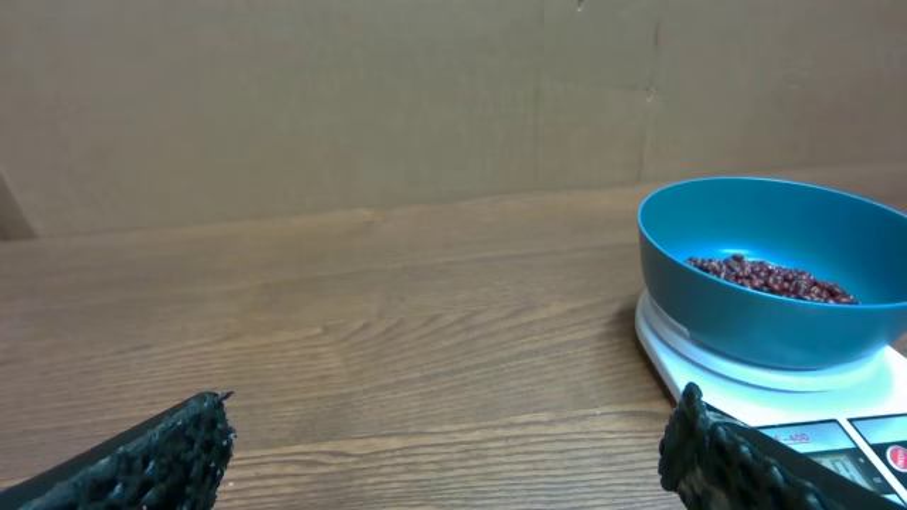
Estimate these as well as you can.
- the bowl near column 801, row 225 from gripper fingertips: 37 centimetres
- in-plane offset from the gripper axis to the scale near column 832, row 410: 22 centimetres to the right; 12 centimetres down
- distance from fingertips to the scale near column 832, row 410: 28 centimetres
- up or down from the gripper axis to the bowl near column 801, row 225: down
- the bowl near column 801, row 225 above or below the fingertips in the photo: above
